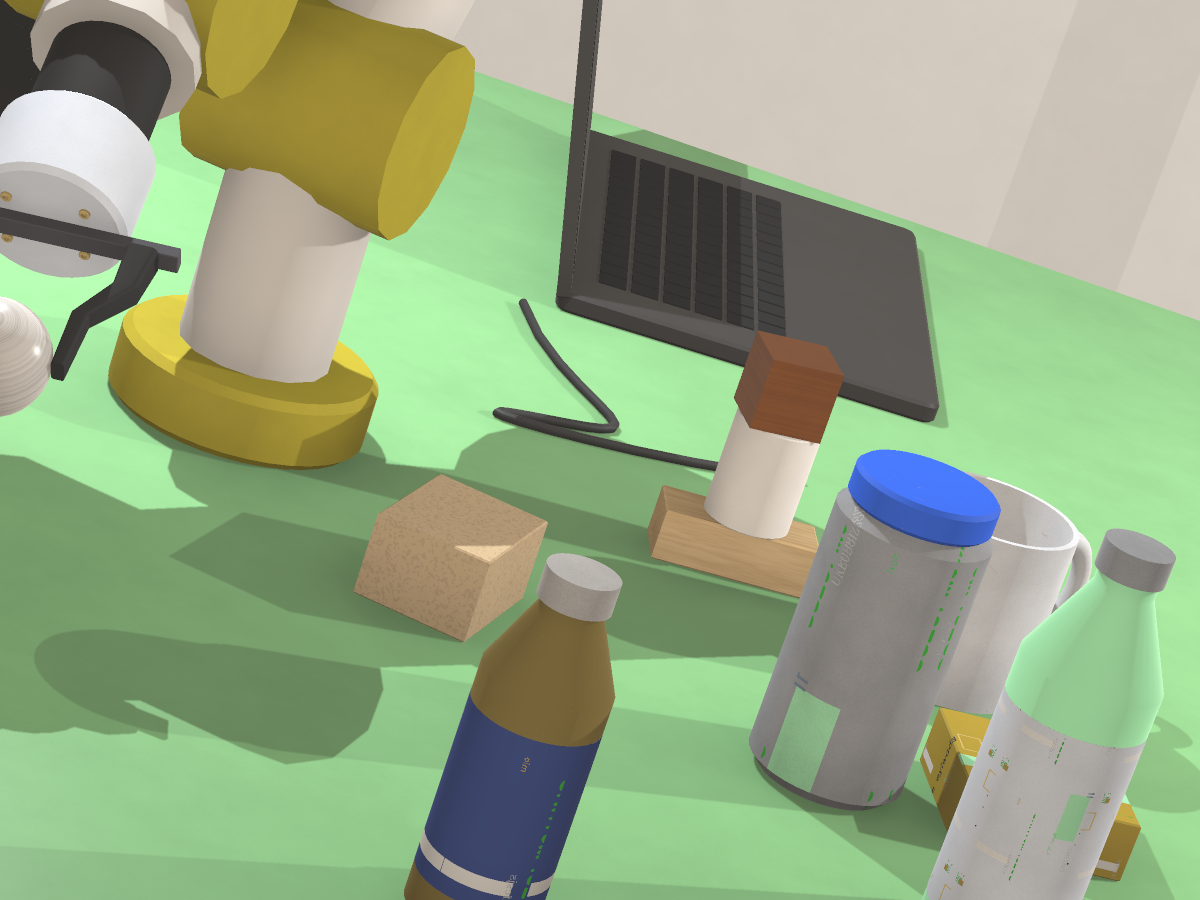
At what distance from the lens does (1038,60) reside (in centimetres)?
523.8

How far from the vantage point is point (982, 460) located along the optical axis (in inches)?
88.94

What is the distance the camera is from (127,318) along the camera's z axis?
77.08 inches

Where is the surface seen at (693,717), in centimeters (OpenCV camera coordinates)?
(4.2, 12.0, 181.6)

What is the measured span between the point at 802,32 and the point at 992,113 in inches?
10.92

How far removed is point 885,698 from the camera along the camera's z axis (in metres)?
1.750

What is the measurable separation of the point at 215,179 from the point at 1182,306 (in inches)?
122.19

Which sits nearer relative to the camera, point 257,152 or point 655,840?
point 655,840

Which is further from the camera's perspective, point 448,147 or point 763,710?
point 448,147

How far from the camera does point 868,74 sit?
5.328m

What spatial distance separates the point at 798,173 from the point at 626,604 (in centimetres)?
352.1

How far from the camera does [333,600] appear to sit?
5.943 feet

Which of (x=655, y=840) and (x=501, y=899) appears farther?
(x=655, y=840)

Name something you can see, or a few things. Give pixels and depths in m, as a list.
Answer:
- jar [875,630]: 1.738 m

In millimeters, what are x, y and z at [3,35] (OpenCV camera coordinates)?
(-779, -542, 5311)

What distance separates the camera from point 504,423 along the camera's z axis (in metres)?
2.081

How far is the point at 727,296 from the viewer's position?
2.343 metres

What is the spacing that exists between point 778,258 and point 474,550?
675 millimetres
